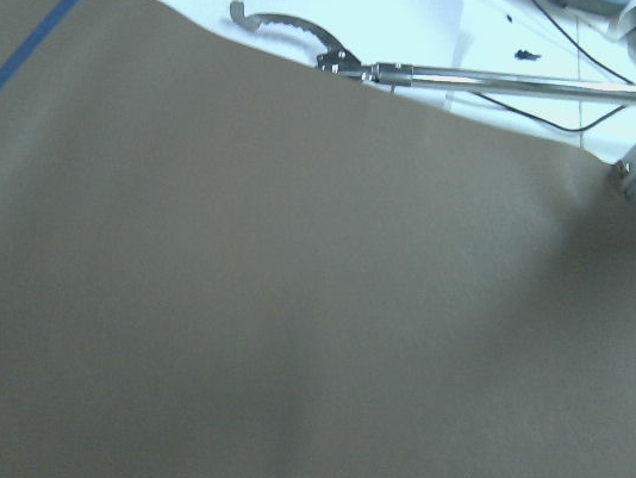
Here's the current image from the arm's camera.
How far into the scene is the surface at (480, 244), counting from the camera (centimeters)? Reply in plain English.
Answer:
The camera depth at the surface at (480, 244) is 30.8 cm.
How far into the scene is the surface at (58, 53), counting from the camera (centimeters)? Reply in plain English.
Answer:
The camera depth at the surface at (58, 53) is 32.6 cm.
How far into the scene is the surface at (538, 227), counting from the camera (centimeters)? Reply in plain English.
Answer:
The camera depth at the surface at (538, 227) is 32.3 cm.
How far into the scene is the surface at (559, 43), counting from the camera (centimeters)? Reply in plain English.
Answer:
The camera depth at the surface at (559, 43) is 61.9 cm.
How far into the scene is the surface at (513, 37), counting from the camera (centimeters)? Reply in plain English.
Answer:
The camera depth at the surface at (513, 37) is 60.8 cm.
